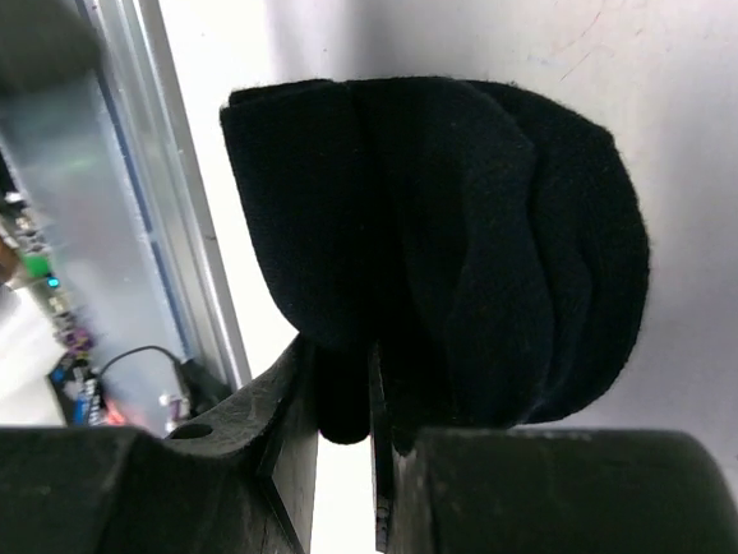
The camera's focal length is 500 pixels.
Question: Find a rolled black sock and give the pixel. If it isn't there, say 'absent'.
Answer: x=456, y=252

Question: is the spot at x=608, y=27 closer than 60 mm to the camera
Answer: no

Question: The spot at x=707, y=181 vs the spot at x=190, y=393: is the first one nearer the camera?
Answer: yes

